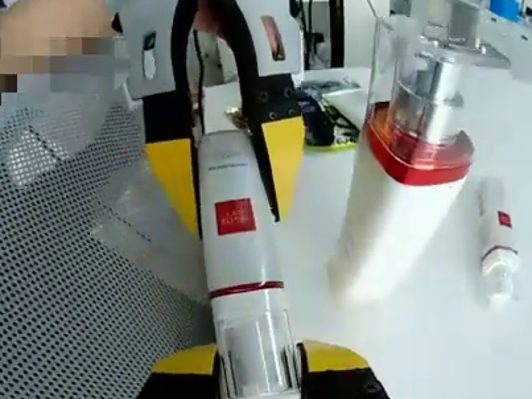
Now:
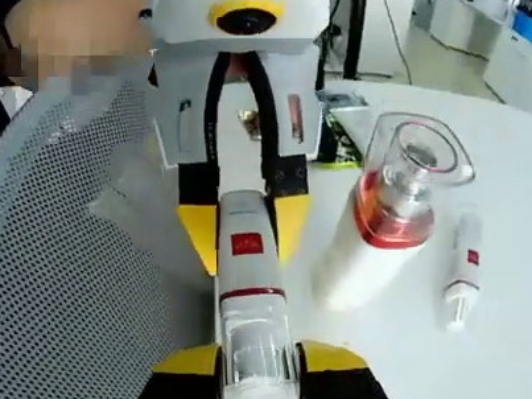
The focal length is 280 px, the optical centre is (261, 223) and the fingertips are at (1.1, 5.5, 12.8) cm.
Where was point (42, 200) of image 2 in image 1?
[13, 203]
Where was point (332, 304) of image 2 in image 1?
[352, 296]
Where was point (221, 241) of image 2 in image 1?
[202, 205]
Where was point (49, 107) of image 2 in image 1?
[18, 108]
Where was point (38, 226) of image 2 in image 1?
[8, 231]
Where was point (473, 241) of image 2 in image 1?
[499, 204]
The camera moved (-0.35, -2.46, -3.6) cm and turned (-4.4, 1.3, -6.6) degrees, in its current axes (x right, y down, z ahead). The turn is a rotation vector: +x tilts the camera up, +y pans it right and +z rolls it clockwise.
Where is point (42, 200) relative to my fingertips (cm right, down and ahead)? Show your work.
In image 1: (13, 203)
Lens distortion: too large to triangulate
Depth by eye ≈ 14.8 cm
Right of the camera ≈ -15.0 cm
Down from the camera ≈ -1.6 cm
From the fingertips = (right, down, depth) - fingertips = (-15.0, -1.6, 14.8) - (1.1, 5.5, 12.8) = (-16.1, -7.1, 2.0) cm
Would the fingertips close on that exact spot? no
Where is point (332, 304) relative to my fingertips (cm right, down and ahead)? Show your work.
In image 1: (352, 296)
Lens distortion: small
Corrected for the turn = (352, 296) rotated by (4.4, -1.3, 6.6) degrees = (336, 282)
Shift in y = 282 - 304 = -22 px
Pixels from centre = 282 - 223 = 59 px
Depth = (focal length × move down - pixels from centre × move ahead) / shift = (280 × (-2.46) - 59 × (-3.6)) / (-22) = (-688.8 - (-212.4)) / (-22) = -476.4 / (-22) = 21.7 cm
Right of the camera ≈ 5.8 cm
Down from the camera ≈ 6.6 cm
From the fingertips = (right, down, depth) - fingertips = (5.8, 6.6, 21.7) - (1.1, 5.5, 12.8) = (4.7, 1.1, 8.9) cm
Would the fingertips close on that exact spot? no
